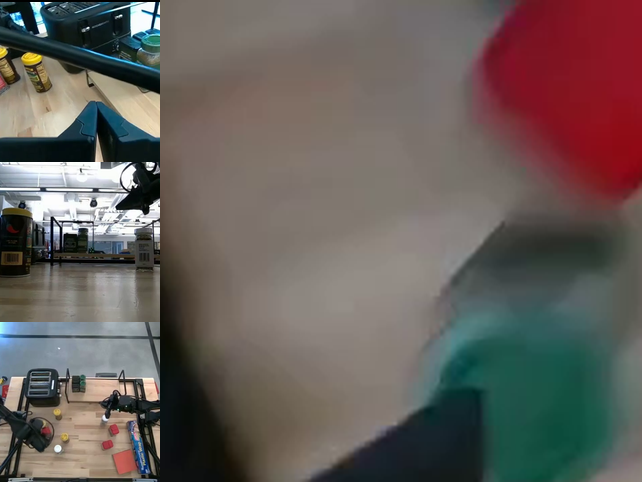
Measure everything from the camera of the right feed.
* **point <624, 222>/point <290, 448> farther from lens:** Point <290, 448>
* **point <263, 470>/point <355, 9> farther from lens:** Point <263, 470>
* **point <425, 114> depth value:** 29.4 cm
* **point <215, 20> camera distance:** 30.8 cm
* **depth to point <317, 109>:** 30.4 cm
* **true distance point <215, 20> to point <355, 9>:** 4.8 cm
